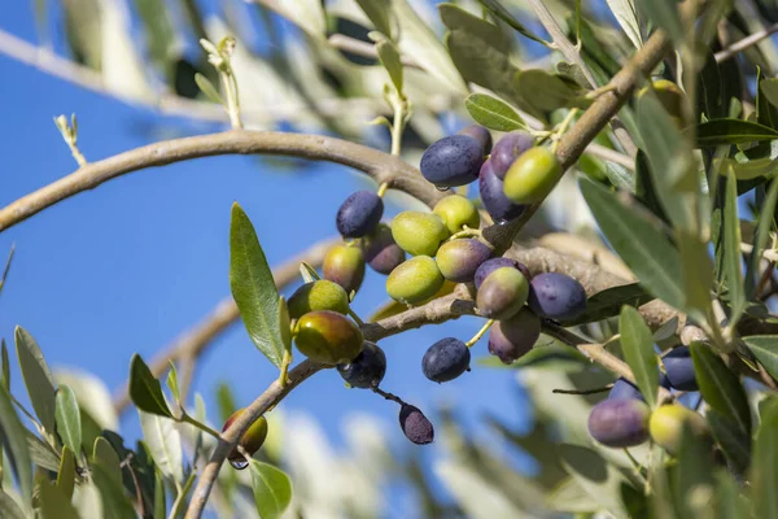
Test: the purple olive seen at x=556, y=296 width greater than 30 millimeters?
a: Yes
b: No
b
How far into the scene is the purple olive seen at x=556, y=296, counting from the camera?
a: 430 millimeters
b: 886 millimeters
a
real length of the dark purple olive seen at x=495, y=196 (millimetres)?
18 millimeters
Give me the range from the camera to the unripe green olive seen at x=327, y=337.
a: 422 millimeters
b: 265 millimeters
a
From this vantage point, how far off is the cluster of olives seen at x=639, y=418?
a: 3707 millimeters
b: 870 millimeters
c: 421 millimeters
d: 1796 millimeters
c
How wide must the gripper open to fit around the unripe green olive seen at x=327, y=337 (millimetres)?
16 millimeters
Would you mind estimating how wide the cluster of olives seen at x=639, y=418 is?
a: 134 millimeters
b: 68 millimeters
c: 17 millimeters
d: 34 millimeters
d
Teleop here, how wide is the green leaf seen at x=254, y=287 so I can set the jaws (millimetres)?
14 millimeters
